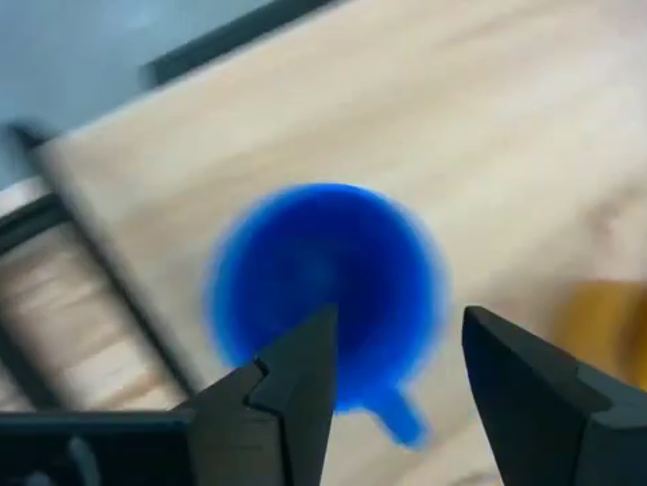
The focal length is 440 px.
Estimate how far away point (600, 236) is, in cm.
50.2
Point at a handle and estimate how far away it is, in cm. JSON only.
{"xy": [391, 407], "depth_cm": 18.0}
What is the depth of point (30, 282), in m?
0.362
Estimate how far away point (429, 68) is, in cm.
46.2
